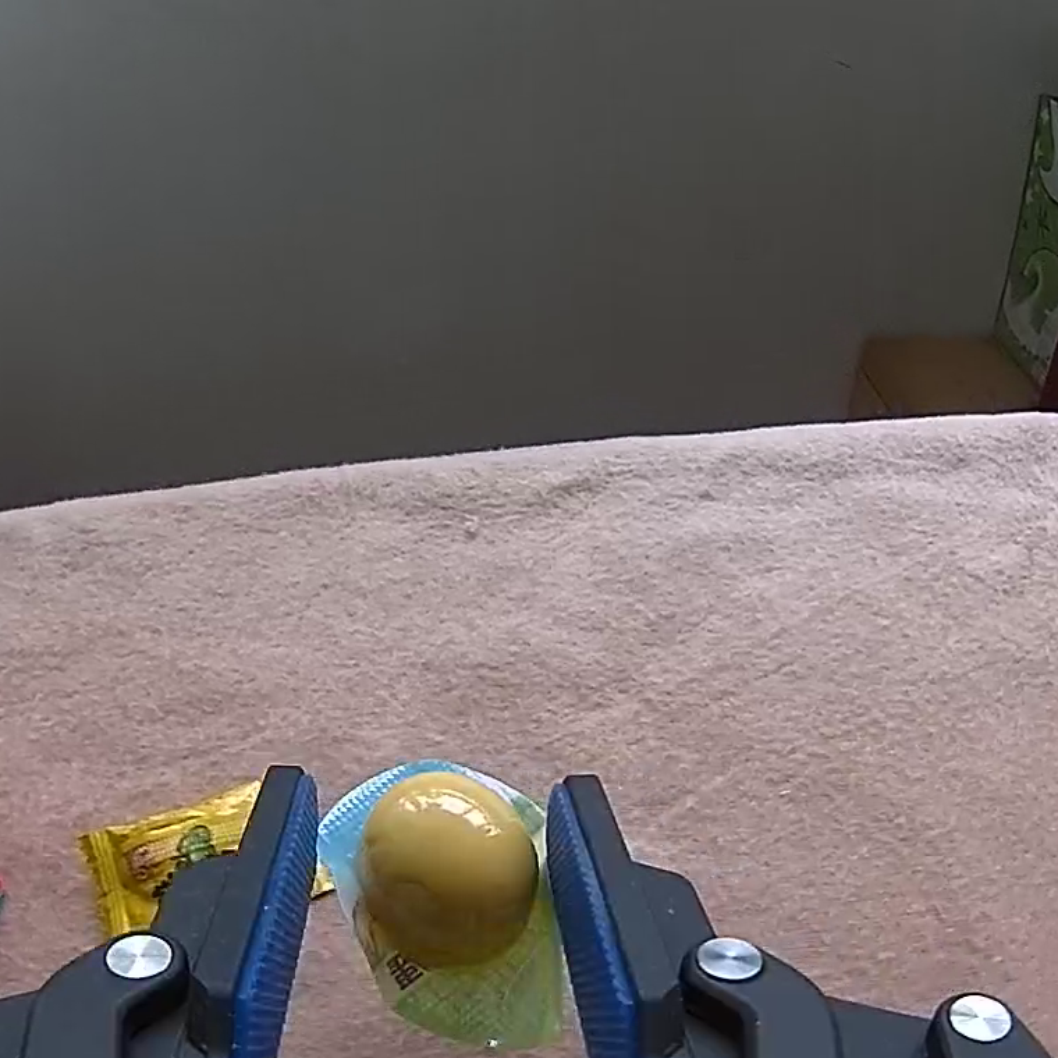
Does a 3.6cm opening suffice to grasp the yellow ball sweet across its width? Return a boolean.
true

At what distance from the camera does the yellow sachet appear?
15.7cm

